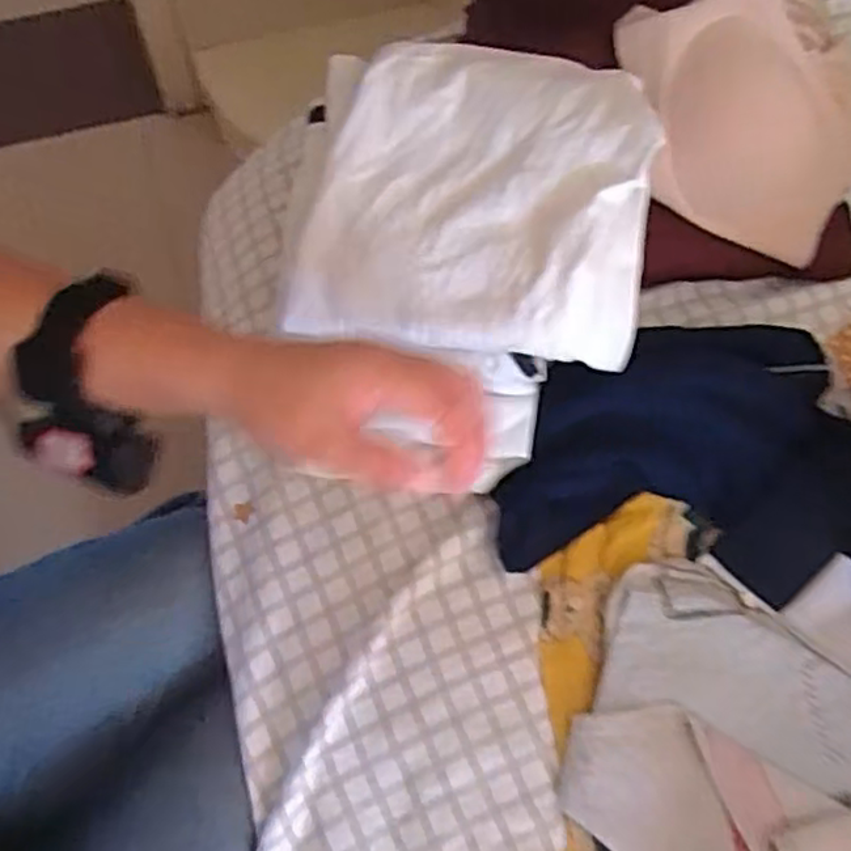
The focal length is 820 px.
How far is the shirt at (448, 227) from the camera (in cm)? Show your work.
Endpoints: (318, 180), (645, 227)
Actual size ≈ 20.9 cm
Size in pixels = √((645 − 318)² + (227 − 180)²) = 330 px
Distance from the camera = focal length × actual size ÷ size in pixels = 820 × 20.9 ÷ 330 = 51.9 cm
